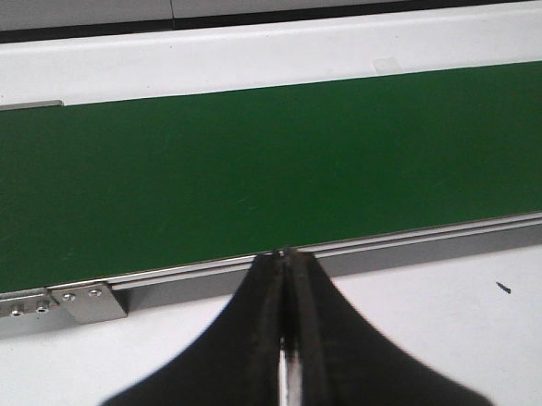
**Question:** Of the spot at [56, 109] and the spot at [286, 43], which one is farther from the camera?
**Answer:** I think the spot at [286, 43].

**Question:** Is the spot at [534, 309] located more distant from the camera compared to the spot at [180, 357]? True or false?
**Answer:** true

**Question:** What's the depth of the spot at [388, 232] in this frame, in meters?
**Answer:** Approximately 0.317 meters.

**Question:** Camera-to-spot at [365, 305] range, in meters?
**Answer:** Maybe 0.363 meters.

**Question:** How much distance separates the camera from the spot at [182, 305], in meters?
**Answer:** Depth: 0.355 meters.

